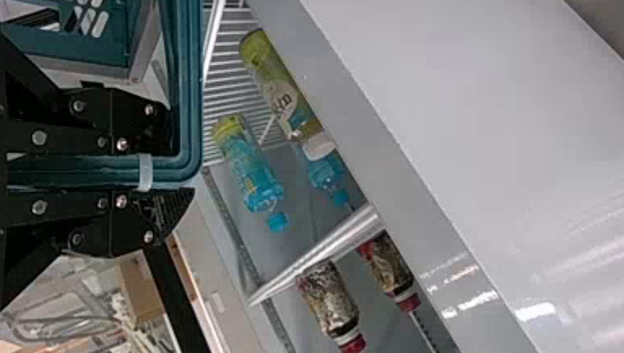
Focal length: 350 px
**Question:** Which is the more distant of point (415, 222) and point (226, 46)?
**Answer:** point (226, 46)

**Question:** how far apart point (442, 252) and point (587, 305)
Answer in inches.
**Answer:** 3.1

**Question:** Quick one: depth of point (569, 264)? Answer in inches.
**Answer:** 7.8

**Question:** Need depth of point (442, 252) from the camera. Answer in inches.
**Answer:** 7.3

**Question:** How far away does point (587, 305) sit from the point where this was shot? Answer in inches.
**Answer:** 7.3

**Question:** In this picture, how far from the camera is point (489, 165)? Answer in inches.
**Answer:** 8.6

